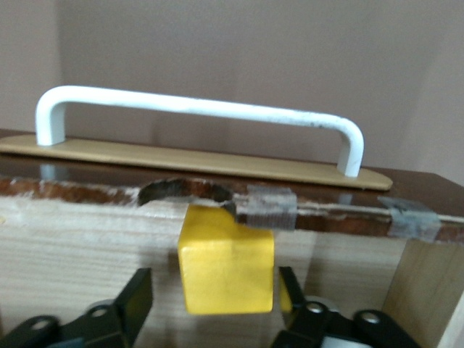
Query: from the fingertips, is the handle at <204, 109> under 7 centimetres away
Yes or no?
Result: no
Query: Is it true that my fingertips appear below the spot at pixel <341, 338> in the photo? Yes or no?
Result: no
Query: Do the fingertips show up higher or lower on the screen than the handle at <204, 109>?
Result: lower
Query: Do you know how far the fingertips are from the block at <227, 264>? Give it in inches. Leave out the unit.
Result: 1.0
